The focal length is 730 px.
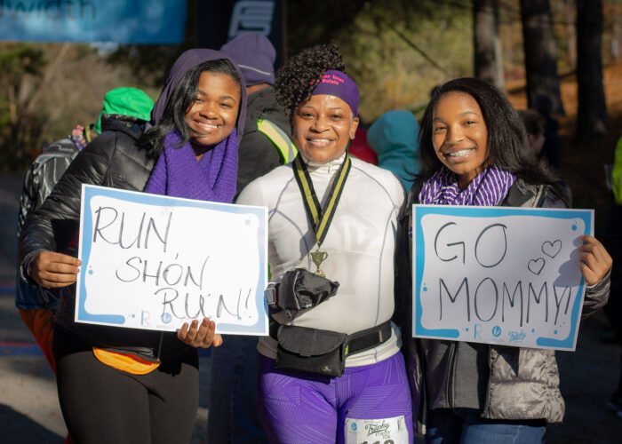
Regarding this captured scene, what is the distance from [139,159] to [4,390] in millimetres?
3751

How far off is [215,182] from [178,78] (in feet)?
1.35

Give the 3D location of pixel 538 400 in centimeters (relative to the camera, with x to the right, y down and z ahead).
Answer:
(75, 59, 244)

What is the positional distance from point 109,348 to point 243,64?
1.83 metres

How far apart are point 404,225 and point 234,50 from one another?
178 cm

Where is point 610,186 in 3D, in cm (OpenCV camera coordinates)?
(233, -28, 571)

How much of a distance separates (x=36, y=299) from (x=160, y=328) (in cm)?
151

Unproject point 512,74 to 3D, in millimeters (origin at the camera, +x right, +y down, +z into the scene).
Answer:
(11801, -8675, 43062)

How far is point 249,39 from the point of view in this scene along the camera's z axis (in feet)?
13.3

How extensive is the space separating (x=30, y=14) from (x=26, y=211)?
6.74m

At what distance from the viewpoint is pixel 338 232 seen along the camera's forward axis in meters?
2.57

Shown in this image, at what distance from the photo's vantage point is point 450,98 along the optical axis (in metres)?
2.62

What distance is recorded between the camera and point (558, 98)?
1407cm

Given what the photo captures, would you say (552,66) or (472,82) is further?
(552,66)

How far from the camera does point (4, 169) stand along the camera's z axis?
30406 mm

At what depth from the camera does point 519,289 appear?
248 centimetres

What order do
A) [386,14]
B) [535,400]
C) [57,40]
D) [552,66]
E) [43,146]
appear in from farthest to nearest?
1. [386,14]
2. [552,66]
3. [57,40]
4. [43,146]
5. [535,400]

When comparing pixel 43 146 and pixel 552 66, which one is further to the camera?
pixel 552 66

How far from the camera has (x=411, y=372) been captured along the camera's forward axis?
2654 millimetres

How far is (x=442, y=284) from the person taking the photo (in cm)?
254

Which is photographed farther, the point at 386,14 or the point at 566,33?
the point at 566,33

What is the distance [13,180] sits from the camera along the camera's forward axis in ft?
76.5

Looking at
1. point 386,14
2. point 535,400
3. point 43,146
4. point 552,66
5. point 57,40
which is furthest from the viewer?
point 386,14
